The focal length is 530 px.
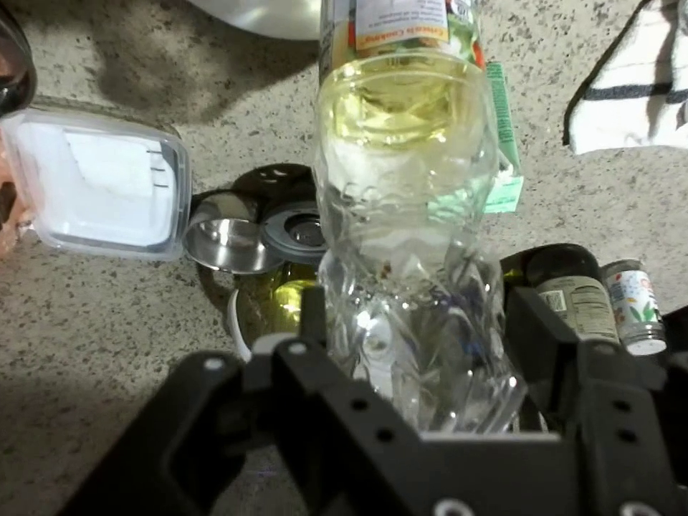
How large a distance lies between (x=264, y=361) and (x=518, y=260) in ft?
1.846

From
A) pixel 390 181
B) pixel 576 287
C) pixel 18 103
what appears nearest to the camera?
pixel 390 181

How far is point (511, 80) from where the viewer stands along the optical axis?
1.339ft

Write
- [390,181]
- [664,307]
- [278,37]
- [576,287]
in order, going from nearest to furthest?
[390,181]
[278,37]
[576,287]
[664,307]

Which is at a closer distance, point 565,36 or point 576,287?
point 565,36

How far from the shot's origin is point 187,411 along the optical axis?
0.324 ft

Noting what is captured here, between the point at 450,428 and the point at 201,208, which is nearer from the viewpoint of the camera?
the point at 450,428

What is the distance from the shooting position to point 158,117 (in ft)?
1.449

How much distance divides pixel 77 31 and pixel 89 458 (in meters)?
0.376

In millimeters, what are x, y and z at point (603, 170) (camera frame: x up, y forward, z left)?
(81, 501, -240)

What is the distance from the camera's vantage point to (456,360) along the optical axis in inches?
6.82

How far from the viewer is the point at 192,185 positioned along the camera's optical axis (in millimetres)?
520

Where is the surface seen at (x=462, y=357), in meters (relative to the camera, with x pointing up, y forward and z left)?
(-0.032, 0.174, -0.038)

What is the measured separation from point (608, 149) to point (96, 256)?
1.752 feet

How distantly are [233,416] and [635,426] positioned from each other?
0.076 metres

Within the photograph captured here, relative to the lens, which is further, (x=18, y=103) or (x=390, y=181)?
(x=18, y=103)

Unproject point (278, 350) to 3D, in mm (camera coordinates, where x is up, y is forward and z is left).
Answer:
(-21, 122, 15)

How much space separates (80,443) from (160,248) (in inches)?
8.51

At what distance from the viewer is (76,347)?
0.534m

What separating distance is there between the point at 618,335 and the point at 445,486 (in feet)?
2.034

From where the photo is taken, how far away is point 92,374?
1.725 feet

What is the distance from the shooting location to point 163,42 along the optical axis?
0.380 meters

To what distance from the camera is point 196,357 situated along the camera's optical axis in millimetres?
115
